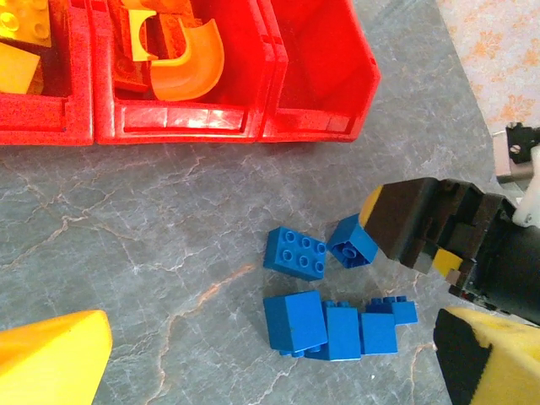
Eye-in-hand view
Question: If the blue block @ (297,255) and the orange curved lego @ (184,78) swapped places, which way would the blue block @ (297,255) have to move across the image, left or right?
Answer: left

Question: After an up-down flip of the picture, where would the orange curved lego @ (184,78) sit relative to the blue block @ (297,255): right or left?
Answer: left

